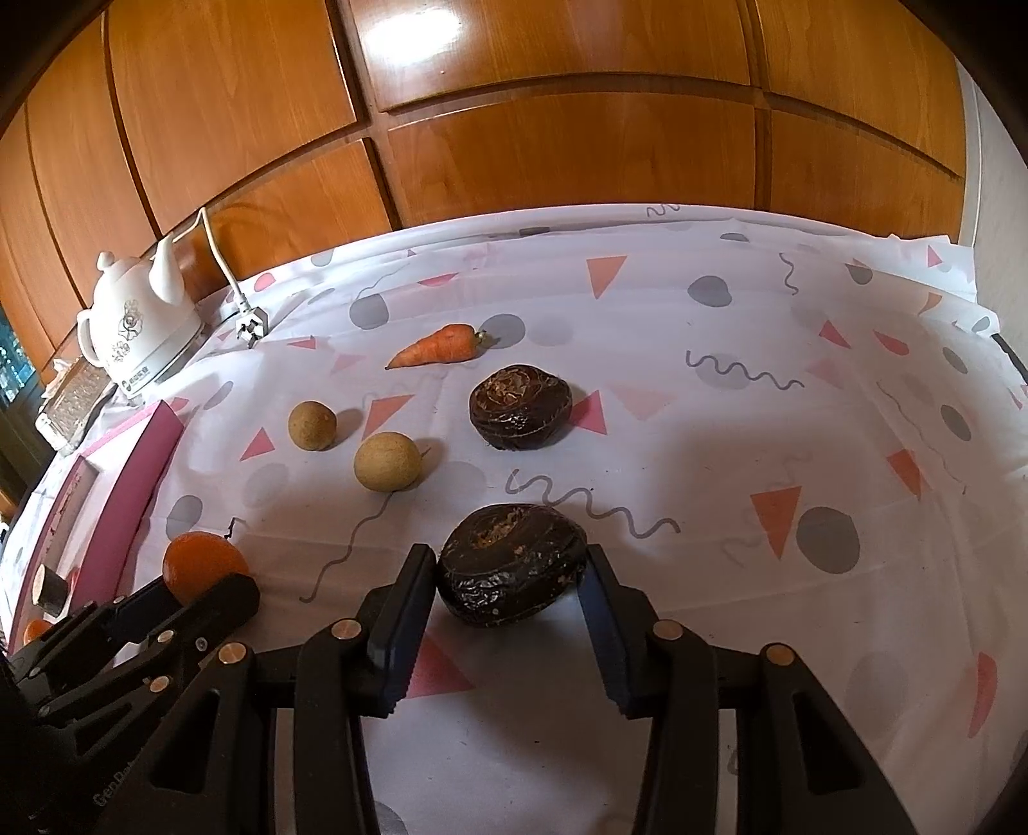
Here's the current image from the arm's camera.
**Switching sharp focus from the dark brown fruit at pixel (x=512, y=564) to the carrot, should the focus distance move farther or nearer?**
farther

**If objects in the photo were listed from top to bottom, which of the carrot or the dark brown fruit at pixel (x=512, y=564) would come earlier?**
the carrot

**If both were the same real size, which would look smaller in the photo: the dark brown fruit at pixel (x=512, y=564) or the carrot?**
the carrot

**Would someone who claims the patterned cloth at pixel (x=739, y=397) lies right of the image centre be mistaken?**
no

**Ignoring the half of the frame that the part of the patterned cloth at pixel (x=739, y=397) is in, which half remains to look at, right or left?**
left

